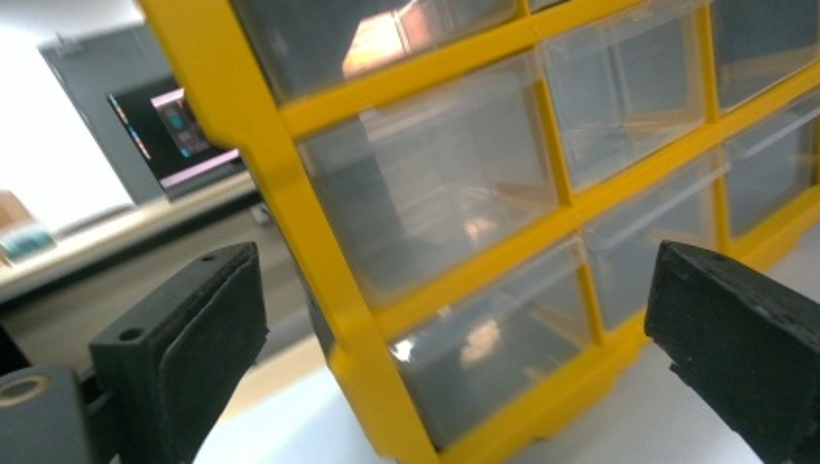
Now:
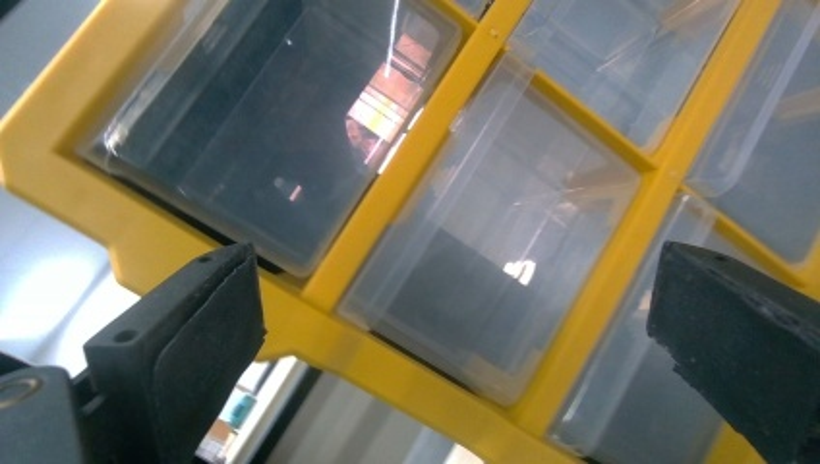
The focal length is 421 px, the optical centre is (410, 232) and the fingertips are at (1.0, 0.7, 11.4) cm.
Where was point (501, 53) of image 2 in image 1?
[530, 48]
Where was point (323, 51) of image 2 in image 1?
out of view
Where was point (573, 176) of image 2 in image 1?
[509, 184]
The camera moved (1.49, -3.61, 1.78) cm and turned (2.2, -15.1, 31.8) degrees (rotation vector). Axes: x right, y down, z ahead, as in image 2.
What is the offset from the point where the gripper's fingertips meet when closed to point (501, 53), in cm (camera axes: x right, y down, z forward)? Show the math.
In image 1: (530, 48)
Lens distortion: small
Without the rotation = (530, 48) rotated by (-2.2, 15.1, -31.8) degrees = (528, -16)
Disparity in y = -16 - 53 = -69 px
Pixels from centre = -16 - 232 = -248 px
Depth = (focal length * move down - pixels from centre * move ahead) / disparity = (421 * (-3.61) - (-248) * 1.78) / (-69) = (-1519.81 - (-441.44)) / (-69) = -1078.37 / (-69) = 15.6 cm
Right of the camera = (x - centre x) * depth / focal length = (501 - 410) * 15.6 / 421 = 3.4 cm
Down from the camera = (y - centre y) * depth / focal length = (53 - 232) * 15.6 / 421 = -6.6 cm
Offset = (right, down, depth) - fingertips = (3.4, -6.6, 15.6) - (1.0, 0.7, 11.4) = (2.4, -7.3, 4.2) cm
Between the fingers? no
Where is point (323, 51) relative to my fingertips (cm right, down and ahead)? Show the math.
In image 1: out of view, so can't triangulate
Depth: about 15.1 cm
Right of the camera = (x - centre x) * depth / focal length = (323 - 410) * 15.1 / 421 = -3.1 cm
Down from the camera = (y - centre y) * depth / focal length = (51 - 232) * 15.1 / 421 = -6.5 cm
Offset = (right, down, depth) - fingertips = (-3.1, -6.5, 15.1) - (1.0, 0.7, 11.4) = (-4.1, -7.2, 3.7) cm
Between the fingers? no
